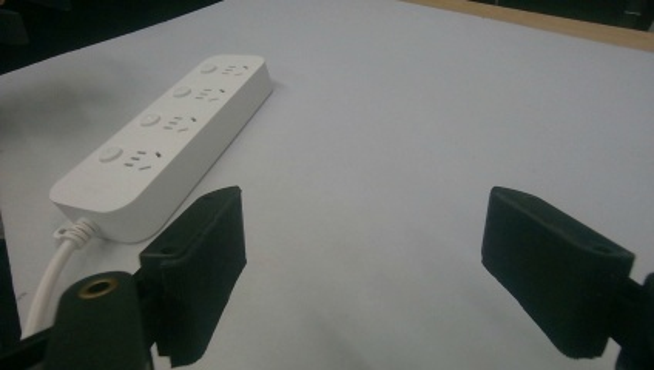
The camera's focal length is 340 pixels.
How far apart are pixel (318,343) and the strip at (165,131) in real space, point to point?
186 millimetres.

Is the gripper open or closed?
It is open

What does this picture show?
A white power strip with a cord lies on a pale surface, with the two dark jaws of an open gripper in the foreground.

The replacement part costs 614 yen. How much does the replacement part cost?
The replacement part costs 614 yen.

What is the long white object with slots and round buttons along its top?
It is a power strip.

Does pixel (552,265) appear closer to the camera than the strip at (165,131) in this picture? Yes or no?
Yes.

